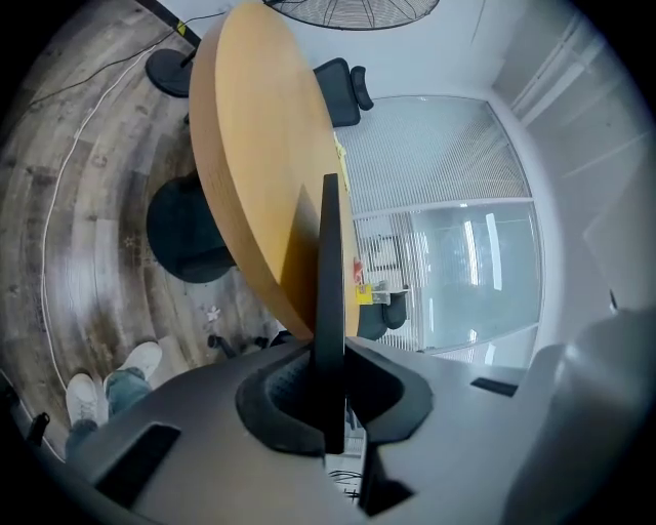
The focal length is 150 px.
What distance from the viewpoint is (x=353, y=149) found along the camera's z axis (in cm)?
102.9

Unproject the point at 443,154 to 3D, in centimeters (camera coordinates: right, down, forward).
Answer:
(87.1, -81.5, 87.2)

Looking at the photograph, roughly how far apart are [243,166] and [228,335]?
966 millimetres

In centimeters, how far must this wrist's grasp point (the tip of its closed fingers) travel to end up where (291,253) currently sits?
7.0

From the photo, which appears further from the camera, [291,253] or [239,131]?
[291,253]

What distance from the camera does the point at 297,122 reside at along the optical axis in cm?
15.6

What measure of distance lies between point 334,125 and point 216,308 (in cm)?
145.2

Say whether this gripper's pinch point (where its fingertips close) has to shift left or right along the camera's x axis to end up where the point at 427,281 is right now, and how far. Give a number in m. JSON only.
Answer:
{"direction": "right", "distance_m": 0.693}

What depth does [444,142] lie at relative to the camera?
0.859 m

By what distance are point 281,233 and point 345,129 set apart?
1417mm

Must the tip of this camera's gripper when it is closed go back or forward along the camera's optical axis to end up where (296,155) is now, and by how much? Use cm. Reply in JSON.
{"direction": "forward", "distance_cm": 3.5}

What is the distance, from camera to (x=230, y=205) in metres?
0.070

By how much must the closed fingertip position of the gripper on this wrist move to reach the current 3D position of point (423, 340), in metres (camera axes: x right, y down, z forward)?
(0.714, 0.551, 0.878)

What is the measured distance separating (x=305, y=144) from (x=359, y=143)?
116.1 centimetres

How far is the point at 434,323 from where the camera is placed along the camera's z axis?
38.17 inches

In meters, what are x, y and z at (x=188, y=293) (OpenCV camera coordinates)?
(-0.642, 0.148, 0.555)

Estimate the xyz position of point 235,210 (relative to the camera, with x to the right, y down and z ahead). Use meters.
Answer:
(-0.048, -0.026, 0.071)

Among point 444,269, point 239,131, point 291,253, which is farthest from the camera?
point 444,269

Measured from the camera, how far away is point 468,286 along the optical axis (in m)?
0.896

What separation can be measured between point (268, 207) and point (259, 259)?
3.4 centimetres

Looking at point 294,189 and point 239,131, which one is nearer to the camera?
point 239,131

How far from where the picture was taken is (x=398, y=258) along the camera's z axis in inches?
40.14

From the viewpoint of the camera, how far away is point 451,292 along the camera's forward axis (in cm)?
93.4

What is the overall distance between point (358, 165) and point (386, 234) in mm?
554

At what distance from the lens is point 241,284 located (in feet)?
2.967

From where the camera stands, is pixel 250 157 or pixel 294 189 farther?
pixel 294 189

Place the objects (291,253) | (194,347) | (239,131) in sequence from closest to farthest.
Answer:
(239,131) < (291,253) < (194,347)
